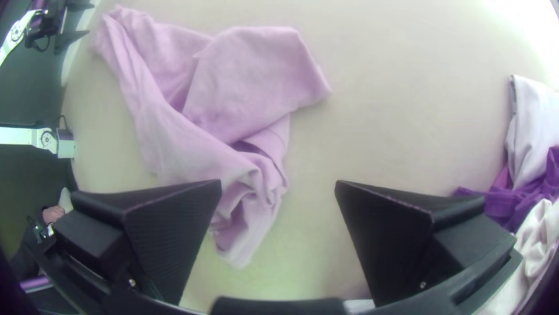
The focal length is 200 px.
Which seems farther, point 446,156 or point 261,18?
point 261,18

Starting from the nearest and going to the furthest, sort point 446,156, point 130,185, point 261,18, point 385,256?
point 385,256 < point 446,156 < point 261,18 < point 130,185

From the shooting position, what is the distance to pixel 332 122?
16.5cm

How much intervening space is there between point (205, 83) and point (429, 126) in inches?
7.89

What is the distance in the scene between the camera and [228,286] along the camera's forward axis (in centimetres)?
18.6

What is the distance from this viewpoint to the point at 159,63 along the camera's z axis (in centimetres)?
21.4

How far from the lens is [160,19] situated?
0.23m

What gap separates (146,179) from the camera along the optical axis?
8.69 inches

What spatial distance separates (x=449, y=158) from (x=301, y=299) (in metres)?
0.21

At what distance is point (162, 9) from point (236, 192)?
304 millimetres

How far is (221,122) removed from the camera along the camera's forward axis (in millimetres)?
165

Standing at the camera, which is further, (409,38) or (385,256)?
(409,38)

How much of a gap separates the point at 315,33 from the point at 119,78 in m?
0.26

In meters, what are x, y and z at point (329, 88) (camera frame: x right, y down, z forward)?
(0.042, -0.038, 0.164)

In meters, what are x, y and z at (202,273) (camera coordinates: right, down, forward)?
(-0.100, 0.178, 0.196)

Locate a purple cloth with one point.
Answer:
(535, 187)

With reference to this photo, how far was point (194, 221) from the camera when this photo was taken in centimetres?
7.4

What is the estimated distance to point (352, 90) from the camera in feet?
0.53
